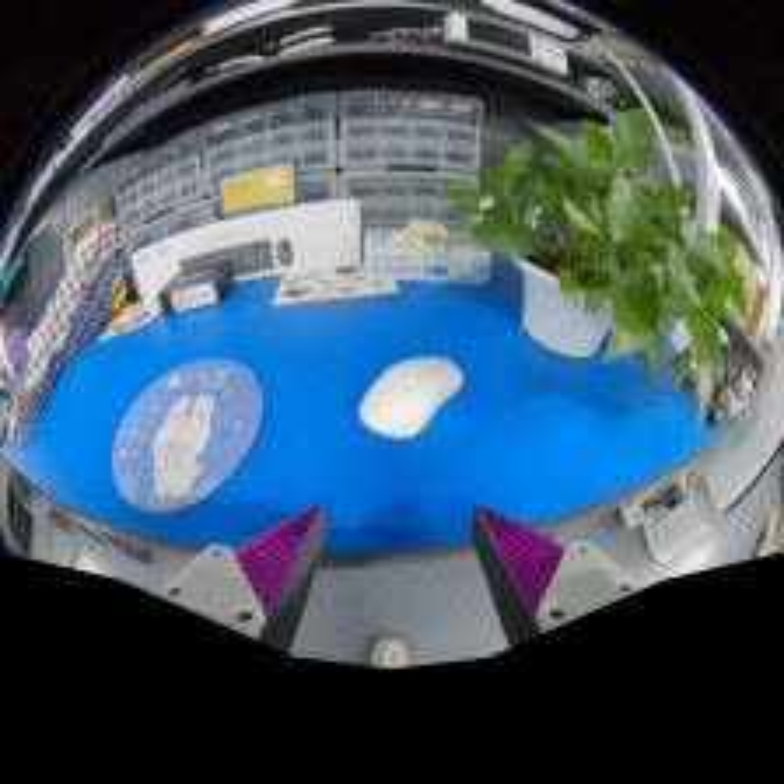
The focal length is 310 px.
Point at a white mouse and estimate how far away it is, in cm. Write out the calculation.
Pixel: (400, 404)
Opposite edges: (386, 372), (428, 414)
Span in the image = sqrt((428 - 386)^2 + (414 - 372)^2) = 59 px
Actual span ≈ 5.5 cm
Depth = focal length * actual span / span in the image = 310 * 5.5 / 59 = 28.9 cm
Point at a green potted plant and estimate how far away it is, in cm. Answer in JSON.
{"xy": [596, 250], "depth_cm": 23.7}
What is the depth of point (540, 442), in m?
0.27
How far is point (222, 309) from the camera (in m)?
0.46
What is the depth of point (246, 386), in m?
0.32
